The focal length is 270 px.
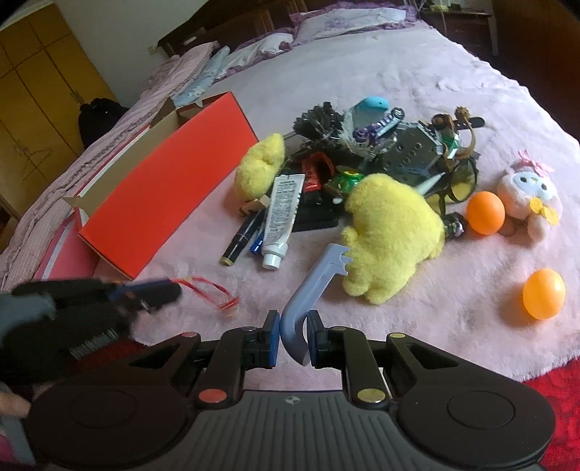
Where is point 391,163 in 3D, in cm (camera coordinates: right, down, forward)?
(10.3, -9.4, 26.1)

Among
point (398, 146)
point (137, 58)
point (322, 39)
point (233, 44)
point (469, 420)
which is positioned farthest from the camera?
point (137, 58)

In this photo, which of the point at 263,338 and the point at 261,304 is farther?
the point at 261,304

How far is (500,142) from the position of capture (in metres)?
0.262

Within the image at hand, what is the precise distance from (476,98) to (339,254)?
465mm

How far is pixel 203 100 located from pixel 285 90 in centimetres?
32.2

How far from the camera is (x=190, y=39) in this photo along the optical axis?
1545 millimetres

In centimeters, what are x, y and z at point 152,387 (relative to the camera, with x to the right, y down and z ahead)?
(-3.5, 3.3, 5.4)

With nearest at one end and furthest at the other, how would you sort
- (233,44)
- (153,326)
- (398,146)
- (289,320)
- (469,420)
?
(469,420) < (289,320) < (398,146) < (153,326) < (233,44)

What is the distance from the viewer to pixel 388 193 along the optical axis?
0.193 metres

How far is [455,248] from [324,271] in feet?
0.488

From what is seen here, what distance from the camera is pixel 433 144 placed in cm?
22.1

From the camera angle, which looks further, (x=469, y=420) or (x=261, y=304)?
(x=261, y=304)

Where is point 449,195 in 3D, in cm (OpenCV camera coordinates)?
(16.2, -6.0, 24.3)

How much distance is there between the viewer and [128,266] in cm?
35.5

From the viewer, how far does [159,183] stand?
358 millimetres

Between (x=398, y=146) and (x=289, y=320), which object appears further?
(x=398, y=146)

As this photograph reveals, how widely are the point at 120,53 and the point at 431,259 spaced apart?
115.34 inches

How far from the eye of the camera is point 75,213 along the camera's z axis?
0.397 meters

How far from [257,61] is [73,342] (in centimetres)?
161.0

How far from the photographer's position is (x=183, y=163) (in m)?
0.376

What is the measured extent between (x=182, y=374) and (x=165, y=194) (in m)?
0.366

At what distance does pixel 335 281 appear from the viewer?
0.805 feet
